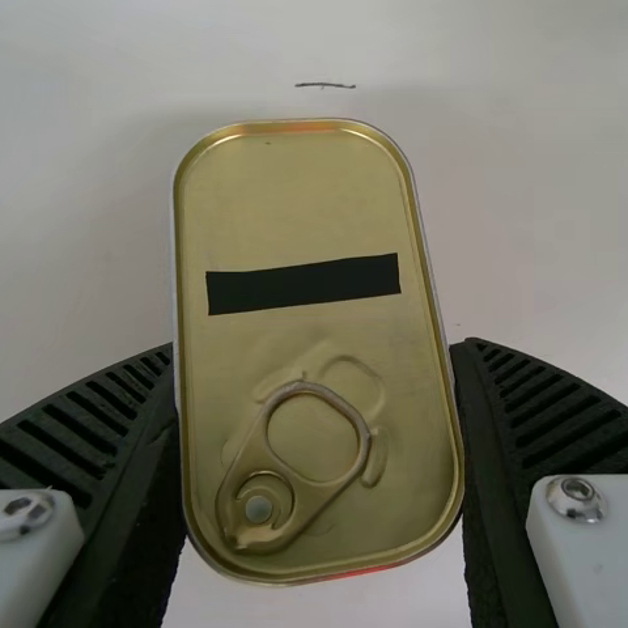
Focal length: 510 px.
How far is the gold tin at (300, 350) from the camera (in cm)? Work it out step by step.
Actual size: about 5.4 cm
Endpoints: (178, 358), (442, 342)
Size in pixels = sqrt((442 - 178)^2 + (358 - 342)^2) = 264 px
Distance = focal length * actual size / size in pixels = 510 * 5.4 / 264 = 10.4 cm
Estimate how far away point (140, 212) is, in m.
0.18
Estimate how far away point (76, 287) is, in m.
0.17
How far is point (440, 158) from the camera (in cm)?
19.7
